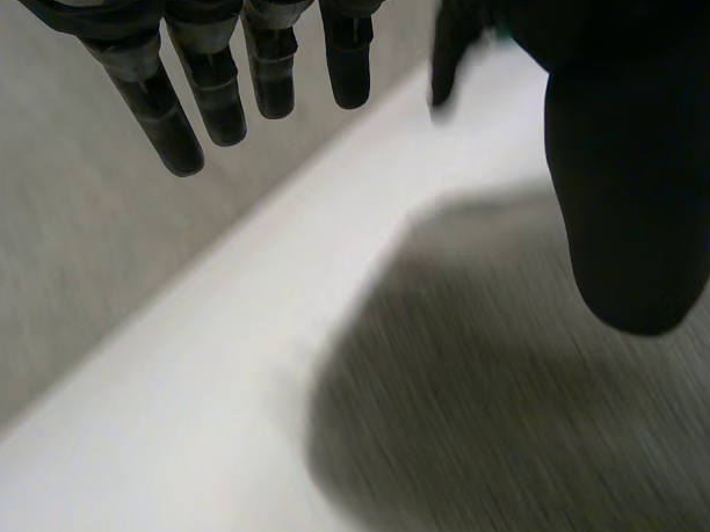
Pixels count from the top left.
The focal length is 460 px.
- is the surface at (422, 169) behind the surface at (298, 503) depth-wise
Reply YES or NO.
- YES
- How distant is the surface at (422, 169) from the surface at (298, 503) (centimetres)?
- 34.6 centimetres
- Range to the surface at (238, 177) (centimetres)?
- 70.0 centimetres
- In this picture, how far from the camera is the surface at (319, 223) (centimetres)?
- 53.0 centimetres
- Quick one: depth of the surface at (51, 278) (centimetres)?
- 59.1 centimetres
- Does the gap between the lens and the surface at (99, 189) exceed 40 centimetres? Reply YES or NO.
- YES
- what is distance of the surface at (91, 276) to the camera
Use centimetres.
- 61.4 centimetres
